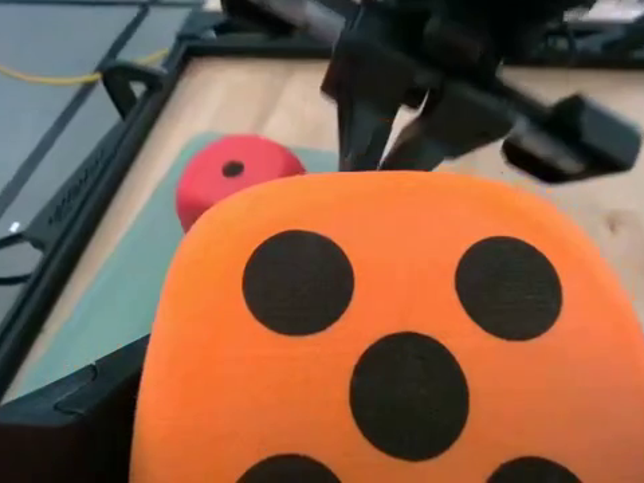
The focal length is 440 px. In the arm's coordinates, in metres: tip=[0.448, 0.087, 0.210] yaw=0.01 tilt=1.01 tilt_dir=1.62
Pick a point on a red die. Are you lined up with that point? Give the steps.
Red die: pixel (227, 175)
Where the gripper would land if it went straight down: (374, 322)
Offset right in the image ≈ -0.093 m
Offset up in the image ≈ 0.177 m
Image right, in the arm's axes = (cos(yaw), sin(yaw)) = (cos(0.01), sin(0.01)) = (1.000, 0.010)
Image up, in the arm's axes = (-sin(yaw), cos(yaw)) = (-0.010, 1.000)
Move = offset right × image right + offset up × image up = -0.093 × (1.000, 0.010) + 0.177 × (-0.010, 1.000) = (-0.095, 0.176) m
New position = tip + move = (0.448, 0.087) + (-0.095, 0.176) = (0.353, 0.263) m
Length of the move = √((-0.095)² + 0.176²) = 0.200 m
Lined up (within 0.02 m)? 0.200 ≥ 0.02, so no
